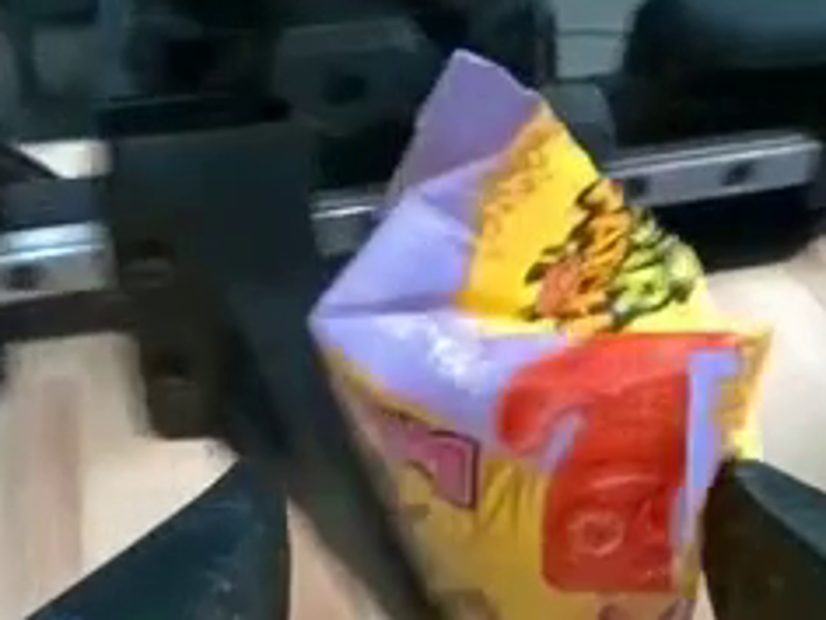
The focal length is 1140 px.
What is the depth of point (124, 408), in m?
0.450
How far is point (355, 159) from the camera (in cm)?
17.6
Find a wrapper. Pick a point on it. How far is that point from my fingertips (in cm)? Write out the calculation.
Where the fingertips would meet: at (530, 519), depth ~ 10.9 cm
Wrapper: at (540, 366), depth ~ 9.7 cm
Forward = object depth - fingertip depth = 9.7 - 10.9 = -1.2 cm
Right of the fingertips ~ 0.0 cm
Down from the fingertips ~ -1.5 cm
Total distance = sqrt(forward**2 + right**2 + down**2) = sqrt((-1.2)**2 + 0.0**2 + (-1.5)**2) = 1.9 cm
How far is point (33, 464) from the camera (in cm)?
42.2
